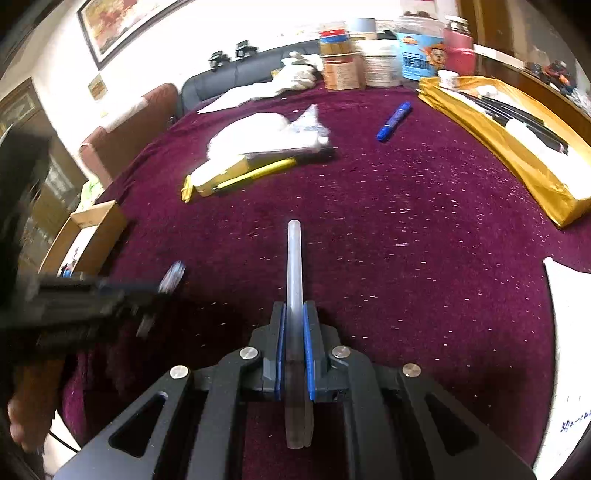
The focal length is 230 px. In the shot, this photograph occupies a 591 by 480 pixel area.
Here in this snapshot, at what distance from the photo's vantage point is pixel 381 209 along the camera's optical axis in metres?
0.163

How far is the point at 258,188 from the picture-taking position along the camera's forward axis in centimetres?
21.5

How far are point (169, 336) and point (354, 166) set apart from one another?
21.4 cm

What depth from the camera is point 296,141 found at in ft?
0.678

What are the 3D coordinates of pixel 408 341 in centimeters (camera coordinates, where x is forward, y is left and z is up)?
(10.4, -6.1, -5.0)

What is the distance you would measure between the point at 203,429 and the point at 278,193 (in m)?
0.188

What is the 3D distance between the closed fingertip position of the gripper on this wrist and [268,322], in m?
0.019

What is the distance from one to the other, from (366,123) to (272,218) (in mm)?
195

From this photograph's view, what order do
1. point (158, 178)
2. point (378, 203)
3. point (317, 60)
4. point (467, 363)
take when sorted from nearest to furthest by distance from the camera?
point (467, 363)
point (378, 203)
point (158, 178)
point (317, 60)

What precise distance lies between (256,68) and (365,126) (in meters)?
1.350

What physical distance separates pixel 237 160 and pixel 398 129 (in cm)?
19.7

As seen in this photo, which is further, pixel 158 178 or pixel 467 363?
pixel 158 178

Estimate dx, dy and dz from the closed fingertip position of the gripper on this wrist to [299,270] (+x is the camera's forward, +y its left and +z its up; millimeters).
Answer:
(9, -2, 23)

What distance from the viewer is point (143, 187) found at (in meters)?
0.309

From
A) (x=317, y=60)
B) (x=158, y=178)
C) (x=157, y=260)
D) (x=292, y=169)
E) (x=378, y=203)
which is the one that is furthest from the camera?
(x=317, y=60)

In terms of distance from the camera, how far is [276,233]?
17.3cm

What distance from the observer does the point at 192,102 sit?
127.2cm

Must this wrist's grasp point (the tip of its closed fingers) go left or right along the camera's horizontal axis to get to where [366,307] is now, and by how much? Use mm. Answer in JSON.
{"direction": "right", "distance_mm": 40}

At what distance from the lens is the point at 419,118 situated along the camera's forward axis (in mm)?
244

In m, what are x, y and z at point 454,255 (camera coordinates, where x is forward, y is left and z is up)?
(0.124, -0.107, -0.005)

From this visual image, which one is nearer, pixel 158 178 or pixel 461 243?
pixel 461 243

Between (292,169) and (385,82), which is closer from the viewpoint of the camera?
(292,169)

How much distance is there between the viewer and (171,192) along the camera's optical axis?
26.3 centimetres

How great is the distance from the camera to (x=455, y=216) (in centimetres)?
14.1

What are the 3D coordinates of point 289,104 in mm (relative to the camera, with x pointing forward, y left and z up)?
(366, 11, 270)

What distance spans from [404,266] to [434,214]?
5.5 cm

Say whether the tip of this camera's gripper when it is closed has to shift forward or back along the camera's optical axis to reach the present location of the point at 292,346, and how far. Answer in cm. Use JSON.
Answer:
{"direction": "back", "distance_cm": 2.3}
